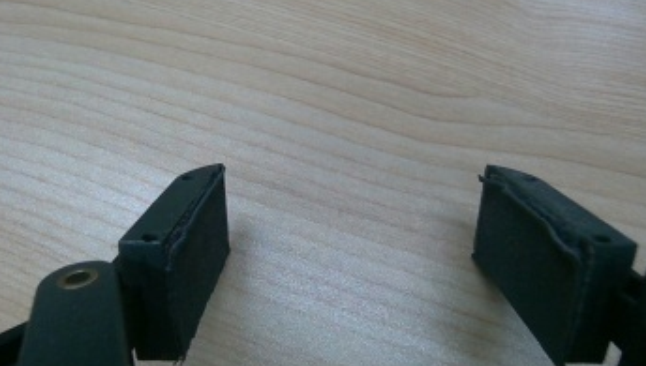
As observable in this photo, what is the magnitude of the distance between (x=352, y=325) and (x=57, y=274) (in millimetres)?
63

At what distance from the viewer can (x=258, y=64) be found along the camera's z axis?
0.445ft

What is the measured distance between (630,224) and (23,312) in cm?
15.7

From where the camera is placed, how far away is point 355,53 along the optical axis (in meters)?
0.14

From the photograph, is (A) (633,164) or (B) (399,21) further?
(B) (399,21)

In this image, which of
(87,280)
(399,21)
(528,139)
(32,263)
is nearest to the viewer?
(87,280)

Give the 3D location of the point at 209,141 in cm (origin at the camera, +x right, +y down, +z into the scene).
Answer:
(-3.4, -1.2, 12.1)

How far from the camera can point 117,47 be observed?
138 millimetres

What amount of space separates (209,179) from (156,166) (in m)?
0.04

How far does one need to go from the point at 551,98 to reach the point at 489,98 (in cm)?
2.0

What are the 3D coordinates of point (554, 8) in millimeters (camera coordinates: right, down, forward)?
(87, -66, 152)

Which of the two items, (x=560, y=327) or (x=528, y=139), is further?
(x=528, y=139)

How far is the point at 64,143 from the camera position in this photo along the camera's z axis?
0.391 feet

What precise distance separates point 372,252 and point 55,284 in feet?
0.23

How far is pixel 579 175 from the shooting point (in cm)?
11.8

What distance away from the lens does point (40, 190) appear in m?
0.11

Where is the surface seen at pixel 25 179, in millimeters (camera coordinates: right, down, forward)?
(-85, -1, 113)

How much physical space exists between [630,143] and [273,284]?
0.374ft

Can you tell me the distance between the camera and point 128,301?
0.07 m

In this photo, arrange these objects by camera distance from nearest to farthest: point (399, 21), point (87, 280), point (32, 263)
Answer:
point (87, 280), point (32, 263), point (399, 21)

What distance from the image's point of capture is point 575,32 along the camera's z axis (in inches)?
5.74

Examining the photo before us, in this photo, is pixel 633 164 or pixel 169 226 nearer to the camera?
pixel 169 226

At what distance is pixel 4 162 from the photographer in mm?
116
